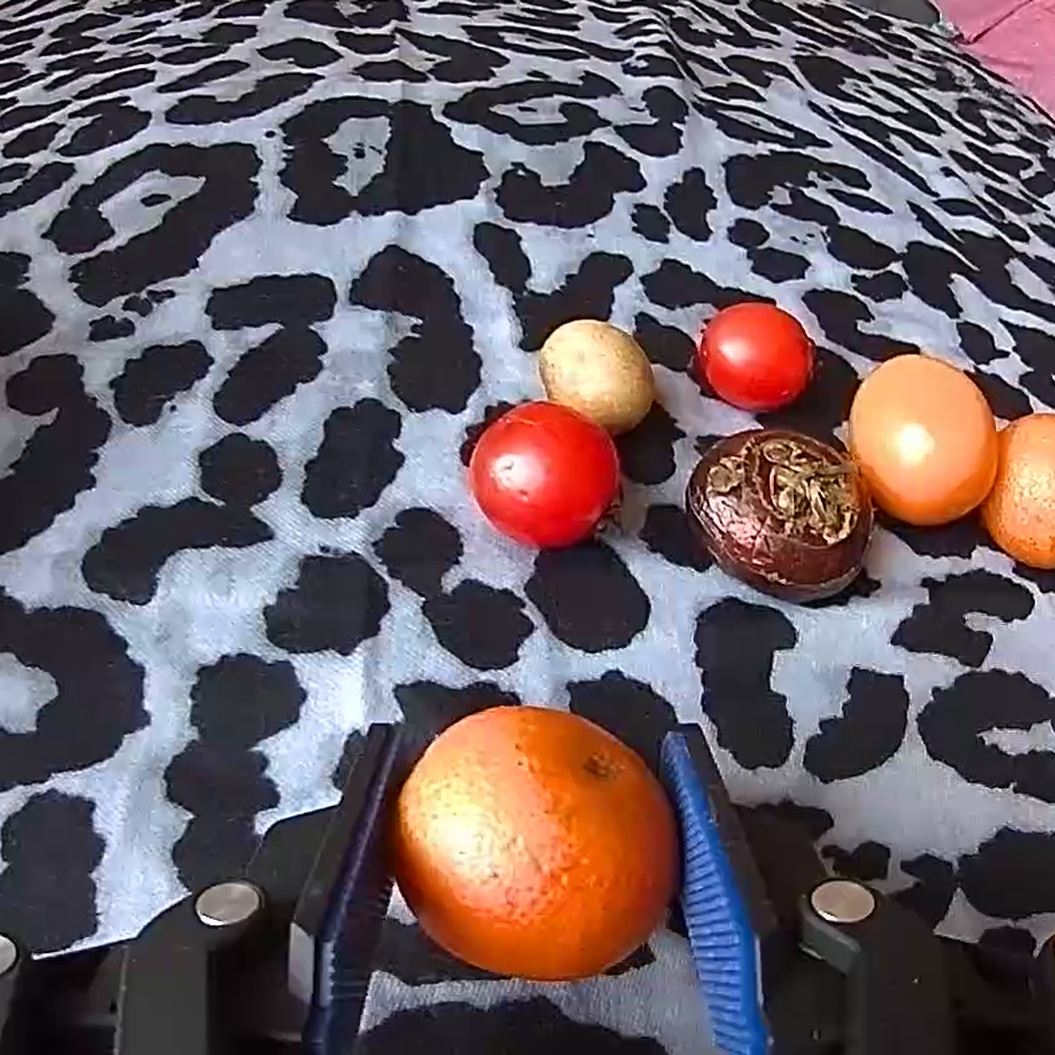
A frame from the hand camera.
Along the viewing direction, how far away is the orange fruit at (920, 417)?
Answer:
about 173 millimeters
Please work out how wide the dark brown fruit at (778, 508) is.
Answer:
about 40 millimeters
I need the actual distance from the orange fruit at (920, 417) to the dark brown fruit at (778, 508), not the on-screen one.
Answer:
about 46 millimeters
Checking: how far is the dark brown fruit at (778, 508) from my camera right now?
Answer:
about 161 millimeters
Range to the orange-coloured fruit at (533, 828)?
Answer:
about 92 millimeters
